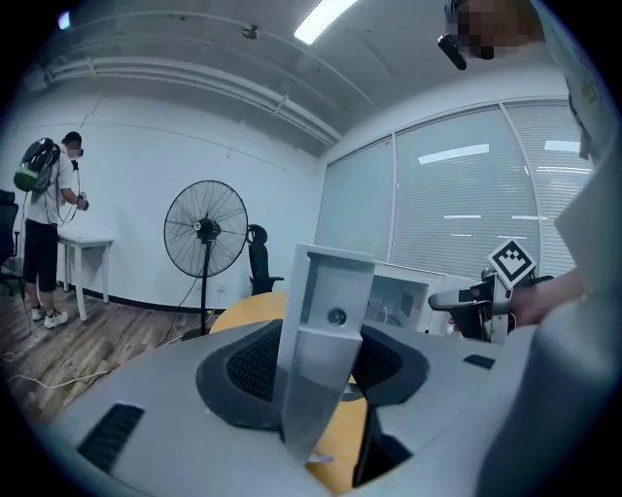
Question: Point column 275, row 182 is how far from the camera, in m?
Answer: 1.88

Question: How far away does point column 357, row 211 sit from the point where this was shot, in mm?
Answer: 1481

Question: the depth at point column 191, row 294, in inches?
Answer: 54

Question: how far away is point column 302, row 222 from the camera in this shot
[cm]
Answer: 206

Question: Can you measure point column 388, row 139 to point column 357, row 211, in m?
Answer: 0.87

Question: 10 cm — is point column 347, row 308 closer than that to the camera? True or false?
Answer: True.

